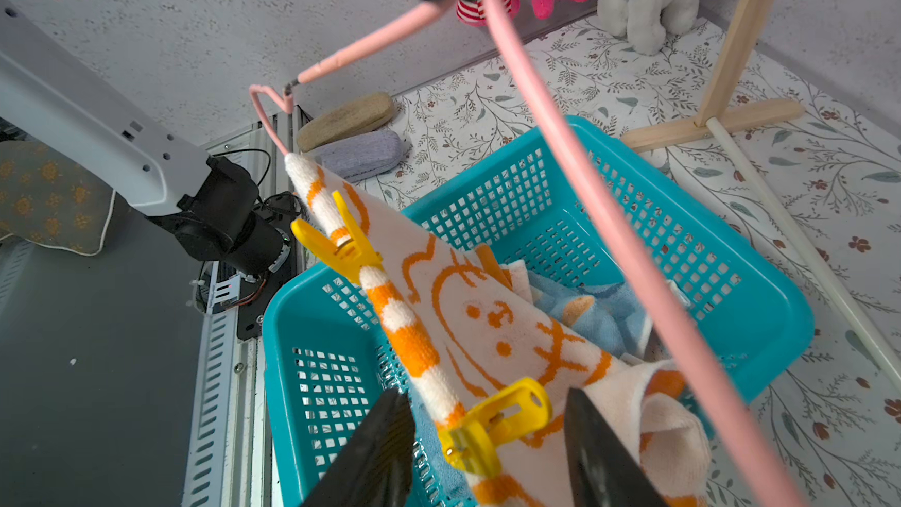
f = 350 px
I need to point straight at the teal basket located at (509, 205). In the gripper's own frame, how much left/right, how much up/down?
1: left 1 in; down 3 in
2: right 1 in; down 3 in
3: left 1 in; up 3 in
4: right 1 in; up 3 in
2

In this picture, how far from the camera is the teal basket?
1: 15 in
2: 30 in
1

